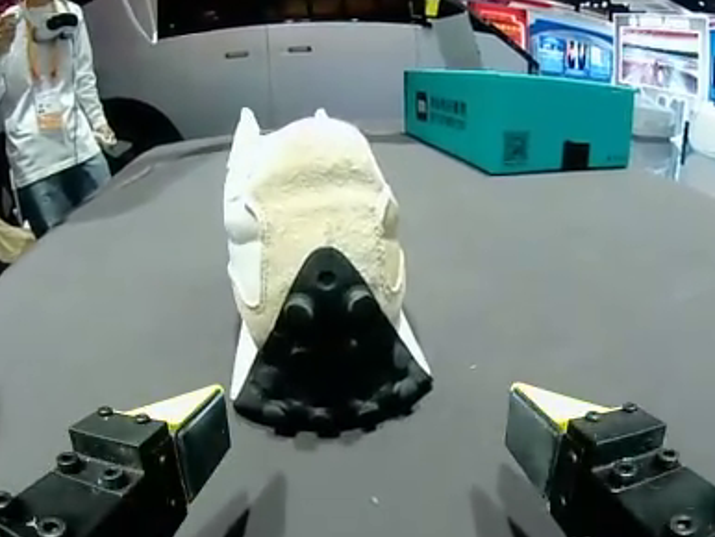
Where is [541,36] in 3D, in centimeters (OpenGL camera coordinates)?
(244.8, 308.4, -414.6)

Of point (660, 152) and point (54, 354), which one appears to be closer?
point (54, 354)

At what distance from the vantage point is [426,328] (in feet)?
0.727

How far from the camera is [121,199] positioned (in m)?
0.506

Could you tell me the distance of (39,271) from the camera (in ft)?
1.007

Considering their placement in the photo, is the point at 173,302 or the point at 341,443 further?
the point at 173,302

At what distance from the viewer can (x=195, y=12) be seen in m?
2.056

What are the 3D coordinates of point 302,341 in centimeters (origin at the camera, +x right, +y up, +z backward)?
(-1.9, -2.5, -13.3)

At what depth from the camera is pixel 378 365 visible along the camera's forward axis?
0.151m

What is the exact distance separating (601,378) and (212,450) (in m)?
0.180

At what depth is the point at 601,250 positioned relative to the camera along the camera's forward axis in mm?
292

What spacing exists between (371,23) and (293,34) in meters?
0.543

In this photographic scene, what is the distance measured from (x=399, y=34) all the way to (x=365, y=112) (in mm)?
624

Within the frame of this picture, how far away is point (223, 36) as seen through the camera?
6.945 feet

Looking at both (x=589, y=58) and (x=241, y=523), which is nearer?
(x=241, y=523)

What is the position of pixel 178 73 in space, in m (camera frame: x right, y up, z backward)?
(-1.177, 1.258, -2.142)

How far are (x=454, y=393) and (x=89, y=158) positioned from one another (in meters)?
1.467

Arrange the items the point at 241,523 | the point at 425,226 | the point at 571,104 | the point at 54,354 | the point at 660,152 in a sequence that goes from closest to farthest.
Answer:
the point at 241,523 < the point at 54,354 < the point at 425,226 < the point at 571,104 < the point at 660,152

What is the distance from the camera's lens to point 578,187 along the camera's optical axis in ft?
1.467

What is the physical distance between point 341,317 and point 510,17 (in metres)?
5.689

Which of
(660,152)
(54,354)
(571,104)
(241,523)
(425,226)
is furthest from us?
(660,152)

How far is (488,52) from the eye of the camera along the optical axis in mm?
2612

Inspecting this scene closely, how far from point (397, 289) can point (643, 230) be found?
32.6 cm
